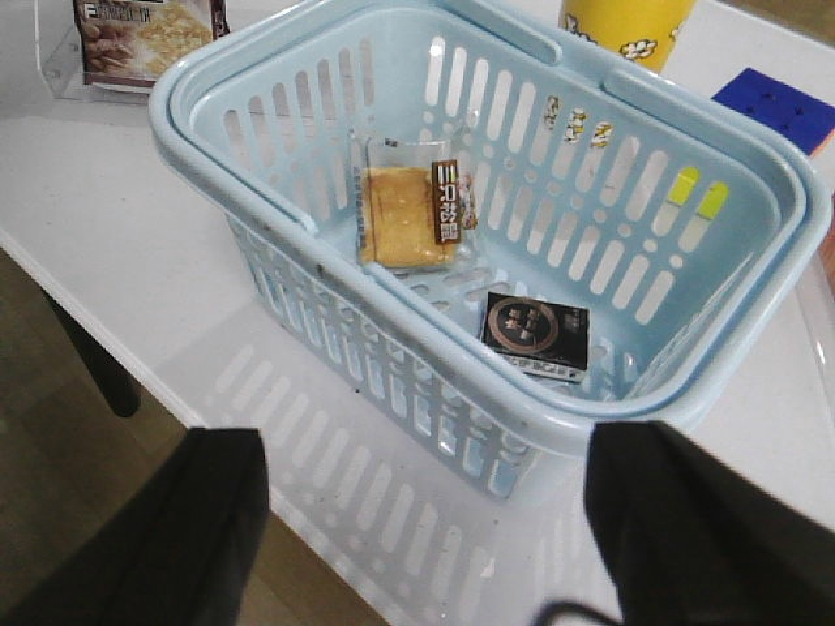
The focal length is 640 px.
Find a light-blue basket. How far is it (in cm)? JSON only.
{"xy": [639, 205], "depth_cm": 40.5}
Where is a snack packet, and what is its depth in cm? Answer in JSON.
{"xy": [412, 189], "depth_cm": 46.5}
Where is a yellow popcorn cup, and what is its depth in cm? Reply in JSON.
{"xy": [639, 29], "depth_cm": 50.6}
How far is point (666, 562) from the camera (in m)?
0.077
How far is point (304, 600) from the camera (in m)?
1.066
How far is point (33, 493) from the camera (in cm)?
116.2
